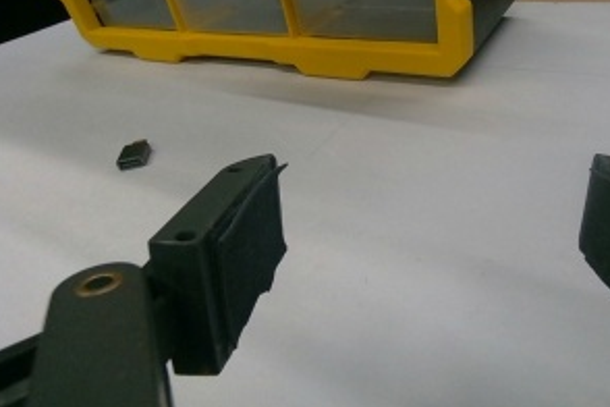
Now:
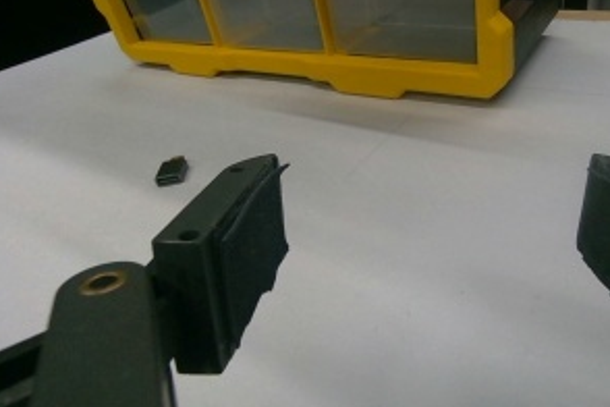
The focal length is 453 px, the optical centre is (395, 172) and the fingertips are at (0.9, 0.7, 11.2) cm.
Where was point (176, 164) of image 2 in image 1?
[138, 147]
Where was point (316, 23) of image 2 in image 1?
[279, 6]
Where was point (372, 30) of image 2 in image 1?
[337, 12]
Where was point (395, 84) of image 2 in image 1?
[359, 65]
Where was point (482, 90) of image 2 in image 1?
[443, 69]
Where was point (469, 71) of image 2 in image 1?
[430, 50]
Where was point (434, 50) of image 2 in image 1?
[397, 31]
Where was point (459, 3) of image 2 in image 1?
out of view
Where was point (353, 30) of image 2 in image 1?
[318, 12]
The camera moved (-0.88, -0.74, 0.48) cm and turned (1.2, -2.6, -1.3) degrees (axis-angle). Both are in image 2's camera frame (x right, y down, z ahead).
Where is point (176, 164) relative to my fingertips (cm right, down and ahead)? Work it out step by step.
In image 1: (138, 147)
Lens distortion: small
Corrected for the turn = (138, 147) rotated by (-1.2, 2.6, 1.3) degrees = (165, 152)
Shift in y = 152 − 164 = -12 px
Pixels from centre = 152 − 172 = -20 px
Depth = (focal length × move down − pixels from centre × move ahead) / shift = (453 × (-0.74) − (-20) × 0.48) / (-12) = (-335.22 − (-9.6)) / (-12) = -325.62 / (-12) = 27.1 cm
Right of the camera = (x − centre x) × depth / focal length = (176 − 395) × 27.1 / 453 = -13.1 cm
Down from the camera = (y − centre y) × depth / focal length = (164 − 172) × 27.1 / 453 = -0.5 cm
From the fingertips = (right, down, depth) − fingertips = (-13.1, -0.5, 27.1) − (0.9, 0.7, 11.2) = (-14.0, -1.2, 15.9) cm
Between the fingers? no
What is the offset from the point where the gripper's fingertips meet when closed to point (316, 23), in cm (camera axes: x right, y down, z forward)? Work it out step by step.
In image 1: (279, 6)
Lens distortion: small
Corrected for the turn = (279, 6) rotated by (-1.2, 2.6, 1.3) degrees = (305, 16)
Shift in x = 305 − 316 = -11 px
Pixels from centre = 305 − 395 = -90 px
Depth = (focal length × move right − pixels from centre × move ahead) / shift = (453 × (-0.88) − (-90) × 0.48) / (-11) = (-398.64 − (-43.2)) / (-11) = -355.44 / (-11) = 32.3 cm
Right of the camera = (x − centre x) × depth / focal length = (316 − 395) × 32.3 / 453 = -5.6 cm
Down from the camera = (y − centre y) × depth / focal length = (23 − 172) × 32.3 / 453 = -10.6 cm
From the fingertips = (right, down, depth) − fingertips = (-5.6, -10.6, 32.3) − (0.9, 0.7, 11.2) = (-6.5, -11.3, 21.1) cm
Between the fingers? no
